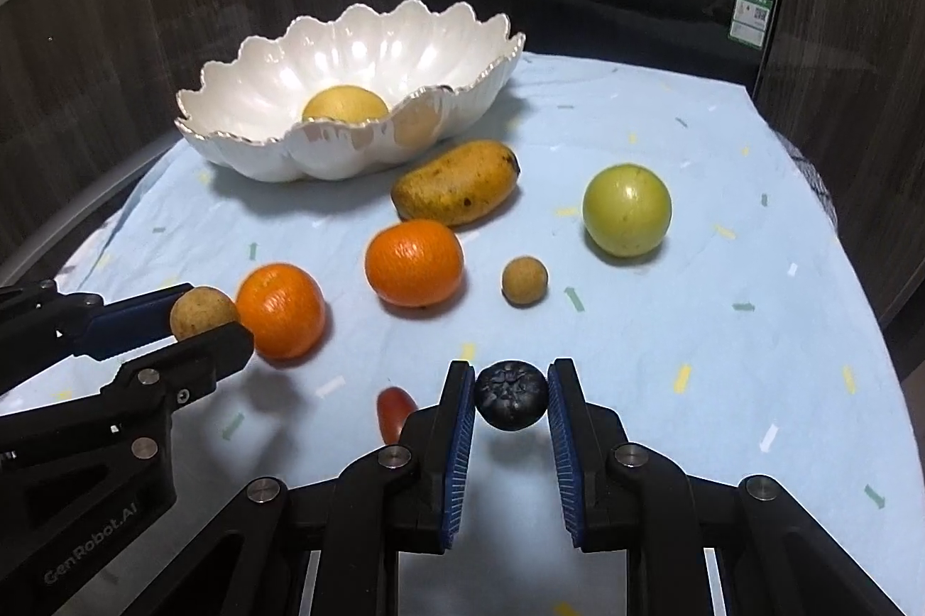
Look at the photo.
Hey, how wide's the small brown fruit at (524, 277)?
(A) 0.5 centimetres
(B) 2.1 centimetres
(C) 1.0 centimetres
B

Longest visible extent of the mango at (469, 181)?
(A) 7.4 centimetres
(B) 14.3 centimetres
A

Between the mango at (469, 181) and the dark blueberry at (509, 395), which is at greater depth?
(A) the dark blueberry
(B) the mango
B

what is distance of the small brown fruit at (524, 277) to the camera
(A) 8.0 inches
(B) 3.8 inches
A

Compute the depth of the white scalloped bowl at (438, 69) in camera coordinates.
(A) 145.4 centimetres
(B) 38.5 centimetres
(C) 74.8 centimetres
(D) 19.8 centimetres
B

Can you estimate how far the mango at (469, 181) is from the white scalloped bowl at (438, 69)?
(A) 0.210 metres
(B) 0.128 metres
A

